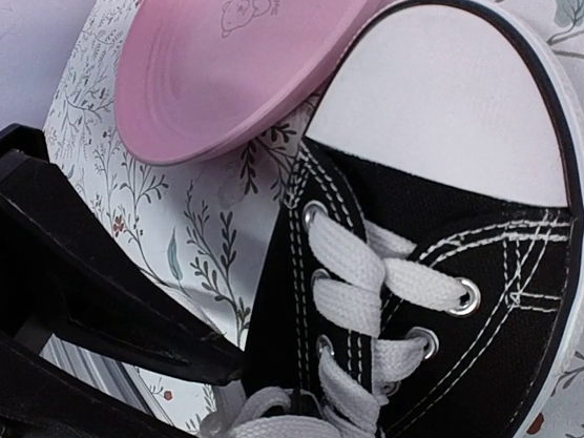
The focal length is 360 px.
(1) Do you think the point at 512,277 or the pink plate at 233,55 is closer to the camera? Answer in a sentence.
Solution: Looking at the point at 512,277 and the pink plate at 233,55, the camera sits closer to the point at 512,277.
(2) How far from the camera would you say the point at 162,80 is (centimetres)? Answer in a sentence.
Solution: The z-distance from the camera to the point at 162,80 is 20.5cm.
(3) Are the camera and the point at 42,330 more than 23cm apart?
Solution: No
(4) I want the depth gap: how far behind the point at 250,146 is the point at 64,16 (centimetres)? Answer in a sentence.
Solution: Along the viewing axis, the point at 64,16 lies beyond the point at 250,146 by 29.5cm.
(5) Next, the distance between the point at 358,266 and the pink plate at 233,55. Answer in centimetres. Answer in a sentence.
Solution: The vector from the point at 358,266 to the pink plate at 233,55 has a length of 14.2cm.
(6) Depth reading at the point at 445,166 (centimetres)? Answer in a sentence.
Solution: Looking through the camera, the point at 445,166 is about 7.0cm away.
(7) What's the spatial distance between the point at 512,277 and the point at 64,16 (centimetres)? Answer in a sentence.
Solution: The estimated distance from the point at 64,16 to the point at 512,277 is 68.0cm.
